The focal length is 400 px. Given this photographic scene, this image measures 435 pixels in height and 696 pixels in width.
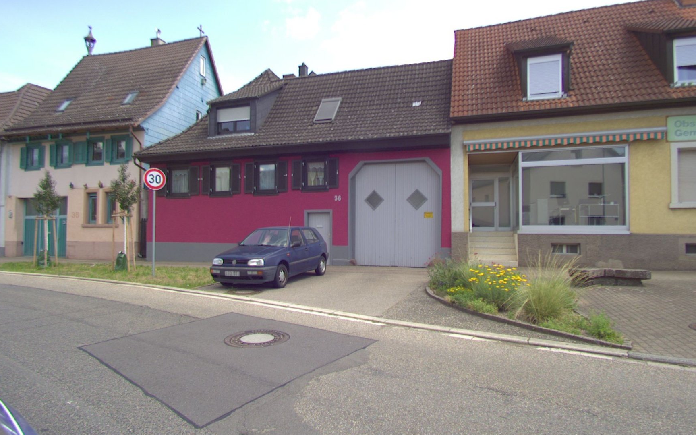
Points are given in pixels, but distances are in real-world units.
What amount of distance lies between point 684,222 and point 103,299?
15.1 meters

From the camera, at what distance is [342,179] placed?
14750mm

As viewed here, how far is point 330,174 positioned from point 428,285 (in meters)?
6.65

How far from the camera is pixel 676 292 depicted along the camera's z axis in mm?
8210

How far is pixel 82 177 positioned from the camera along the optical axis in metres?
18.7

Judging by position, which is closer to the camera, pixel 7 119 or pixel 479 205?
pixel 479 205

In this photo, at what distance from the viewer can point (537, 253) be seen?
12.7 meters

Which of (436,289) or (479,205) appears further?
(479,205)

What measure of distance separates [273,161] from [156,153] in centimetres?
508

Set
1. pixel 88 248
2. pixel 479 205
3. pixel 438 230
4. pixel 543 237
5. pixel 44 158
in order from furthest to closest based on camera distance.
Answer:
pixel 44 158 > pixel 88 248 > pixel 479 205 > pixel 438 230 > pixel 543 237

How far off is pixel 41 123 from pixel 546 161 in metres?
23.5

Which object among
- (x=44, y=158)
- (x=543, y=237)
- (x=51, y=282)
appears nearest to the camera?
(x=51, y=282)

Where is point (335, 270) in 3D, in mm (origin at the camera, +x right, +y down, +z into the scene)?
(-419, 1707, 13391)

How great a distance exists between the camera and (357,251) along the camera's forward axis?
1469 centimetres

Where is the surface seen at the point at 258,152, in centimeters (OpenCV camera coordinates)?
(-339, -239, 1510)

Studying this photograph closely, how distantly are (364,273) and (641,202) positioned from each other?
825 cm

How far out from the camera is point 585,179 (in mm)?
16119

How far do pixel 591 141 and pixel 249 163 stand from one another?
11.7m

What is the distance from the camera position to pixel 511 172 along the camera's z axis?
49.6 feet

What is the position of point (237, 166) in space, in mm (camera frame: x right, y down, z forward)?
(-4442, -2005, 15950)

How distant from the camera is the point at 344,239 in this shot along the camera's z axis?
14597 millimetres

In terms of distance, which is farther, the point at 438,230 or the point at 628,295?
the point at 438,230

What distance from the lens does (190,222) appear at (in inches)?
653
